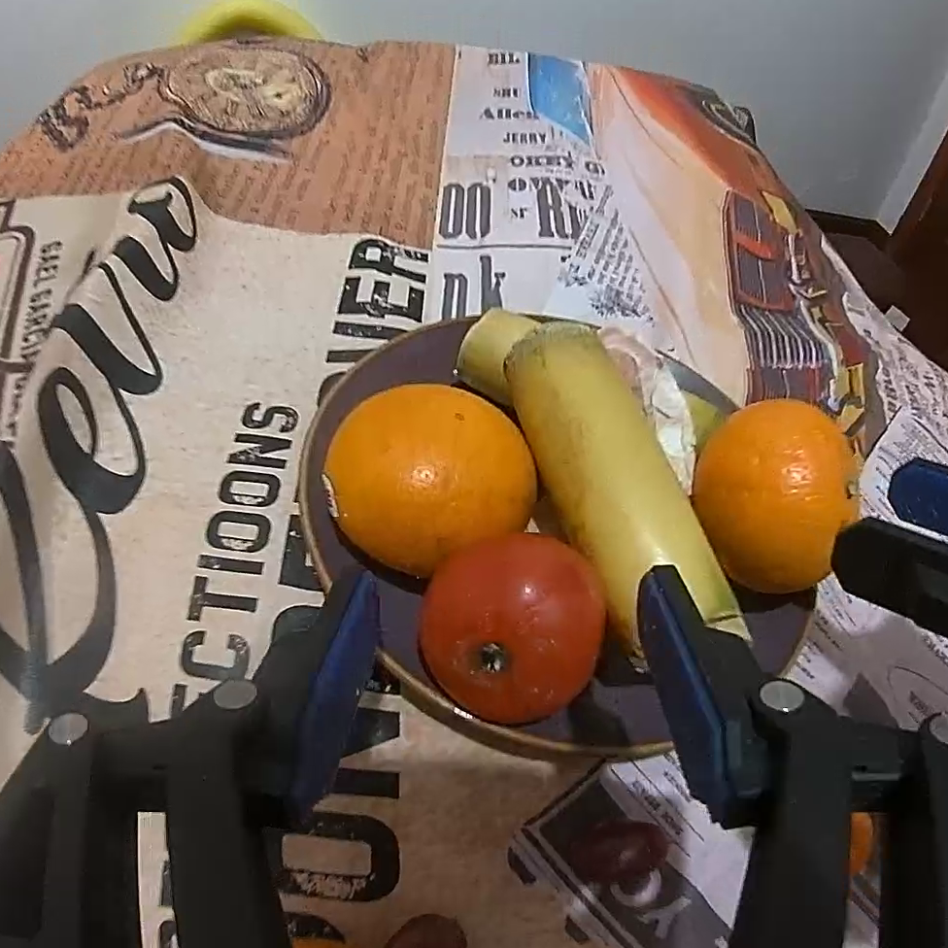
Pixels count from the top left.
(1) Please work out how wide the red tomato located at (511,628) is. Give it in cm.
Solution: Edge to edge, the red tomato located at (511,628) spans 4.7 centimeters.
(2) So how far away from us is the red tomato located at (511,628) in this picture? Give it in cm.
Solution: The red tomato located at (511,628) has a depth from the camera of 13.0 centimeters.
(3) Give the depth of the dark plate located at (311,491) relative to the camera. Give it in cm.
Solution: In this image, the depth of the dark plate located at (311,491) is roughly 18.1 centimeters.
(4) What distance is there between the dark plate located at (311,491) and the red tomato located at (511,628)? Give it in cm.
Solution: A string stretched from the dark plate located at (311,491) to the red tomato located at (511,628) would measure 8.5 centimeters.
